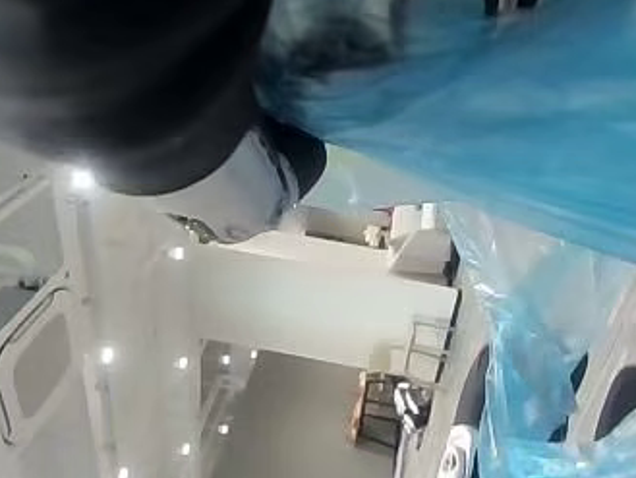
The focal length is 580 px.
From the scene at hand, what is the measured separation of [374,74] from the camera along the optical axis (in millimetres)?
87

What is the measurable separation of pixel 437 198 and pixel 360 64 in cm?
2.8

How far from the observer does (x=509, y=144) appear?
0.088m

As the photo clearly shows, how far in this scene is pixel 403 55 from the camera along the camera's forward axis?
86mm

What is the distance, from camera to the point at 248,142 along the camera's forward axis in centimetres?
8.7

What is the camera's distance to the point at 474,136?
8.9 centimetres

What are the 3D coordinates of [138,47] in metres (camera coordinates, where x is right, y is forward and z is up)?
(-0.019, 0.060, 0.020)

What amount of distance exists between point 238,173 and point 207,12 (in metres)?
0.031

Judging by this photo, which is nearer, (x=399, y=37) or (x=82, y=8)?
(x=82, y=8)

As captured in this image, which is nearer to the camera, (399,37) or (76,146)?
(76,146)

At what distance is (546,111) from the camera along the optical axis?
8.5cm

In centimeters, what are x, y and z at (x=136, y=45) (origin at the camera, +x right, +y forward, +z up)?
(-1.9, 5.9, 2.0)

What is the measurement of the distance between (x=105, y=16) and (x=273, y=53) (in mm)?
37

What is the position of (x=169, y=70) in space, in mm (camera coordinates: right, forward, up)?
(-17, 64, 19)

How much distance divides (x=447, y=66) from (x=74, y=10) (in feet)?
0.172

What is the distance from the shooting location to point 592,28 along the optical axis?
0.272ft

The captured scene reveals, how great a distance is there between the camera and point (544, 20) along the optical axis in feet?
0.272

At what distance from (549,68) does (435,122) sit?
0.018m

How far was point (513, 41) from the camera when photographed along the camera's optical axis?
0.083m
